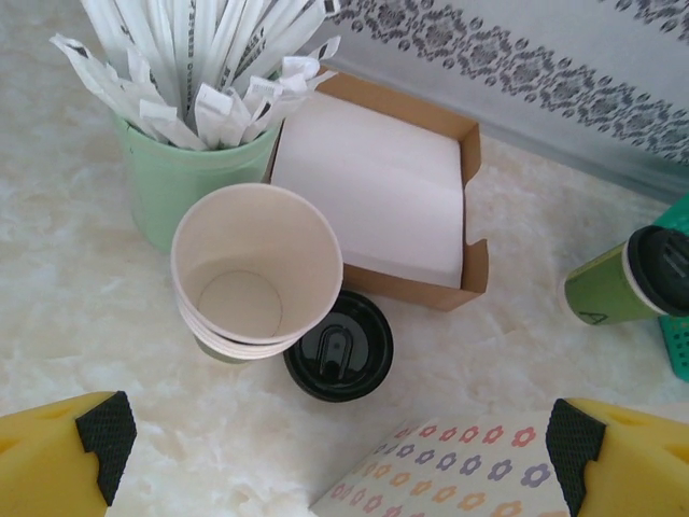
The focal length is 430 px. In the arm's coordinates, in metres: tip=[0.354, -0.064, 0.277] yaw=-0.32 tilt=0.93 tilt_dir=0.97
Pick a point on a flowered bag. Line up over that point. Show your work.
Flowered bag: pixel (467, 465)
Going straight down, the gripper lands at: (219, 442)
Gap right in the image: about 0.121 m
Gap up in the image: about -0.013 m
Image right, in the arm's axes = (cos(yaw), sin(yaw)) = (cos(-0.32), sin(-0.32)) = (0.949, -0.315)
Image up, in the arm's axes = (-sin(yaw), cos(yaw)) = (0.315, 0.949)
Move = gap right * image right + gap up * image up = 0.121 * (0.949, -0.315) + (-0.013) * (0.315, 0.949) = (0.111, -0.050) m
New position = tip + move = (0.354, -0.064) + (0.111, -0.050) = (0.465, -0.114) m
Length of the move = sqrt(0.111^2 + (-0.050)^2) = 0.122 m
Lined up before moving (within 0.02 m)? 0.122 >= 0.02, so no
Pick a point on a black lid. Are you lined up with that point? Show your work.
Black lid: pixel (340, 361)
Going straight down, the gripper lands at: (219, 442)
Gap right in the image: about 0.089 m
Gap up in the image: about 0.063 m
Image right, in the arm's axes = (cos(yaw), sin(yaw)) = (cos(-0.32), sin(-0.32)) = (0.949, -0.315)
Image up, in the arm's axes = (-sin(yaw), cos(yaw)) = (0.315, 0.949)
Move = gap right * image right + gap up * image up = 0.089 * (0.949, -0.315) + 0.063 * (0.315, 0.949) = (0.104, 0.032) m
New position = tip + move = (0.354, -0.064) + (0.104, 0.032) = (0.458, -0.032) m
Length of the move = sqrt(0.104^2 + 0.032^2) = 0.109 m
Lined up (within 0.02 m)? 0.109 >= 0.02, so no
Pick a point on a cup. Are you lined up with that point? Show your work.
Cup: pixel (637, 280)
Going straight down, the gripper lands at: (219, 442)
Gap right in the image: about 0.341 m
Gap up in the image: about 0.136 m
Image right, in the arm's axes = (cos(yaw), sin(yaw)) = (cos(-0.32), sin(-0.32)) = (0.949, -0.315)
Image up, in the arm's axes = (-sin(yaw), cos(yaw)) = (0.315, 0.949)
Move = gap right * image right + gap up * image up = 0.341 * (0.949, -0.315) + 0.136 * (0.315, 0.949) = (0.366, 0.022) m
New position = tip + move = (0.354, -0.064) + (0.366, 0.022) = (0.720, -0.042) m
Length of the move = sqrt(0.366^2 + 0.022^2) = 0.367 m
Lined up (within 0.02 m)? 0.367 >= 0.02, so no
